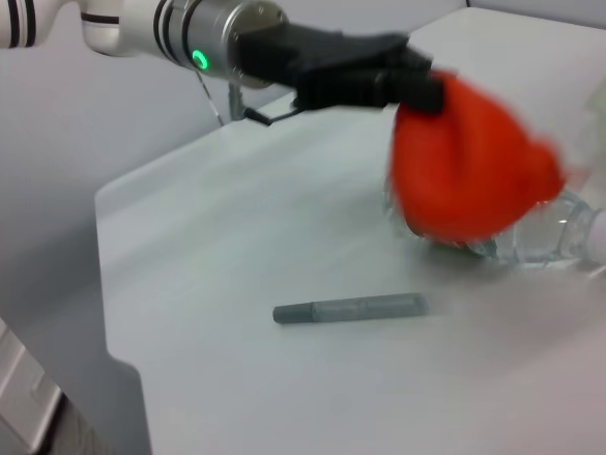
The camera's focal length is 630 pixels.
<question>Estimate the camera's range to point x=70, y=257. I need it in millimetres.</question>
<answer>That's 896 mm.</answer>
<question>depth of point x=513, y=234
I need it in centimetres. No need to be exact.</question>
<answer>I'd say 41 cm.</answer>
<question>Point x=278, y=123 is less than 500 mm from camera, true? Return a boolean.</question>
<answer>false</answer>
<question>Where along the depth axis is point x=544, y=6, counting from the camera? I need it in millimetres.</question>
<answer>The depth is 775 mm.</answer>
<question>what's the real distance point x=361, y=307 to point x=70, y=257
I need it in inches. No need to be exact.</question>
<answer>Just about 23 in.</answer>
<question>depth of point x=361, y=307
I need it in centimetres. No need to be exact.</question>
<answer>Point x=361, y=307 sits about 43 cm away.</answer>
